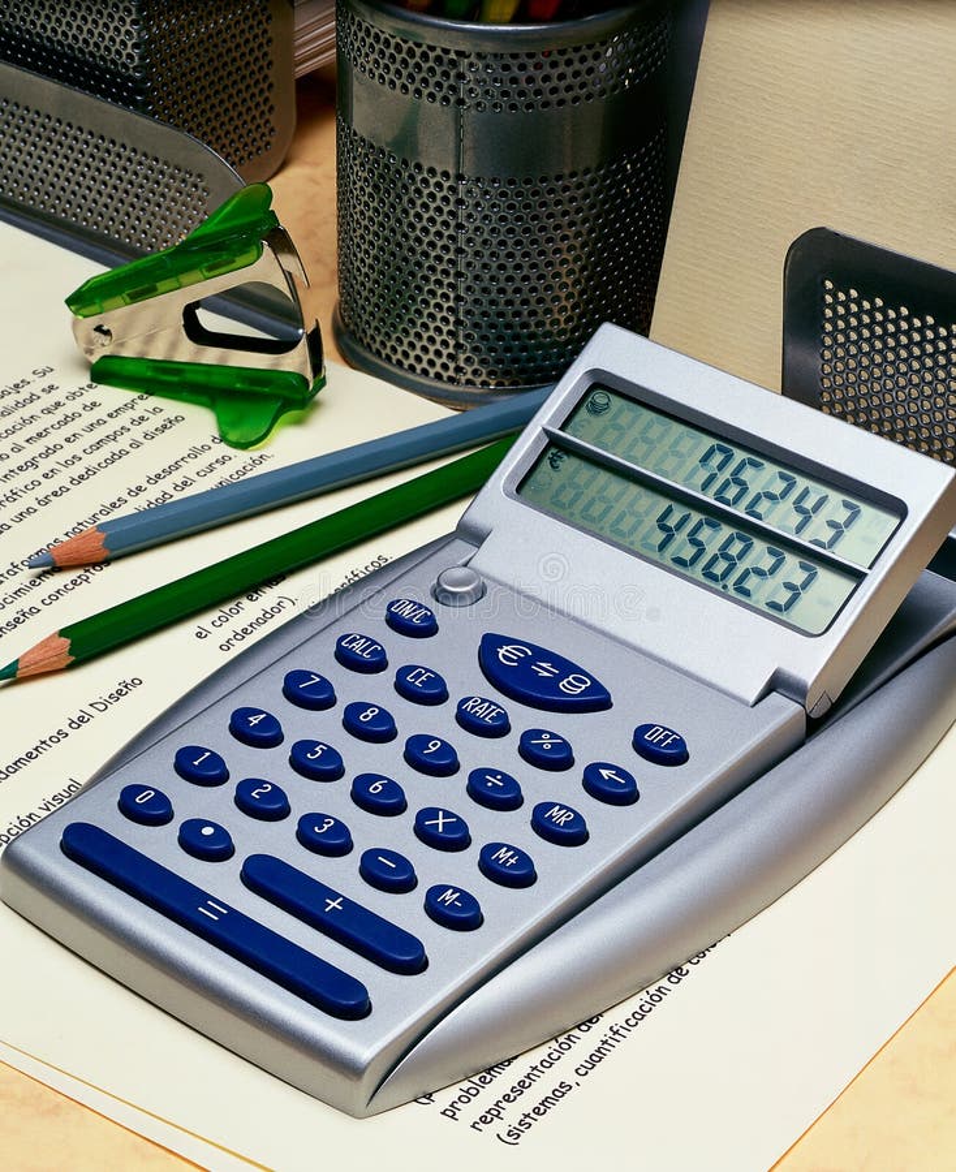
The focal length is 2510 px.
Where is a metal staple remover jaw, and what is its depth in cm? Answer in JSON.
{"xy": [194, 350], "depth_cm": 52.0}
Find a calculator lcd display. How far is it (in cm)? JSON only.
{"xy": [693, 541], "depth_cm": 43.4}
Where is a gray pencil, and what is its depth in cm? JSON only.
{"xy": [289, 485], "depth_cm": 48.7}
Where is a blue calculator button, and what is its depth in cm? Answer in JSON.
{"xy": [216, 923], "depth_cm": 38.0}
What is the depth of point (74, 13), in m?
0.57
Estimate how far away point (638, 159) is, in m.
0.51
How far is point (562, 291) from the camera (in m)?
0.52
